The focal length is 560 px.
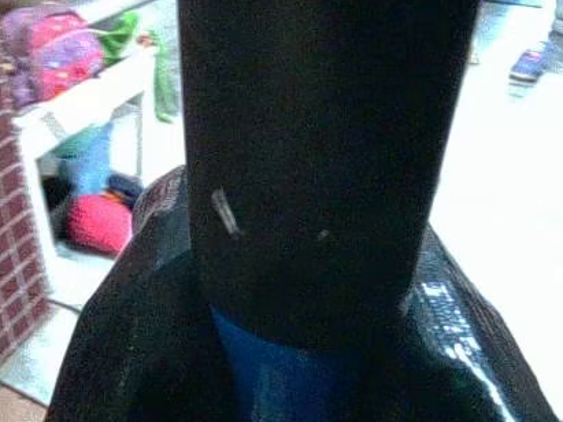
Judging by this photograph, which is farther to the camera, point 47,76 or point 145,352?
point 47,76

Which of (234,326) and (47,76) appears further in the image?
(47,76)

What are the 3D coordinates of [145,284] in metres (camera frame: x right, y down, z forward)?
(-0.015, 0.008, 0.061)

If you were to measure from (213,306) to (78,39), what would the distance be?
109.6cm

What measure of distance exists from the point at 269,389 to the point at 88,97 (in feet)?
3.632

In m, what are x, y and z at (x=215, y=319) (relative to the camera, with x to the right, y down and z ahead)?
(-0.007, 0.012, 0.063)

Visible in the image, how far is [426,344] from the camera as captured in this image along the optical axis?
0.061 m

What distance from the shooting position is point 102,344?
58 millimetres

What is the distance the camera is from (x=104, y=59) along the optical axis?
1132mm

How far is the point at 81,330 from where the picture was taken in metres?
0.060

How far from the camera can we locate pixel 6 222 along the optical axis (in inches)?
35.65

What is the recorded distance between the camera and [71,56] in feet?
3.323

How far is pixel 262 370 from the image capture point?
0.063 m

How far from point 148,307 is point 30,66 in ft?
3.360

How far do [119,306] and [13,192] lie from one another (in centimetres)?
94.4

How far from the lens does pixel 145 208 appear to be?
0.243 ft

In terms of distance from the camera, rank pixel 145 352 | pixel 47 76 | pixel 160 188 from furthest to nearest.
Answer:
1. pixel 47 76
2. pixel 160 188
3. pixel 145 352
